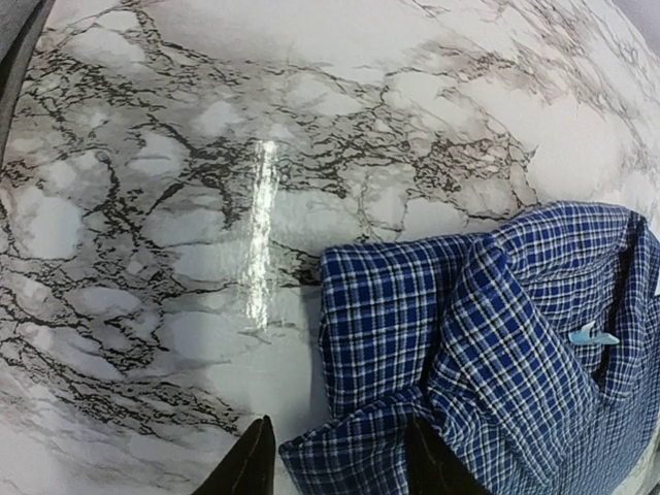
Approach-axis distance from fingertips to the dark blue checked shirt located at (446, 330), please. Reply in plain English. Measured along the approach axis, the fingertips are short of the dark blue checked shirt located at (446, 330) by 2cm.
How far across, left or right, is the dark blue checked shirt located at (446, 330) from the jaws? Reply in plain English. The horizontal offset in the image from the tool tip to the dark blue checked shirt located at (446, 330) is 3cm right.
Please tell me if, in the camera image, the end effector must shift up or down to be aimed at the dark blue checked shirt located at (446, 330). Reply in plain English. In this camera frame, the fingers aim at the dark blue checked shirt located at (446, 330) once they move up.
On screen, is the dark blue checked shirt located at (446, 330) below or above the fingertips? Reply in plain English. The dark blue checked shirt located at (446, 330) appears above the fingertips in the photo.
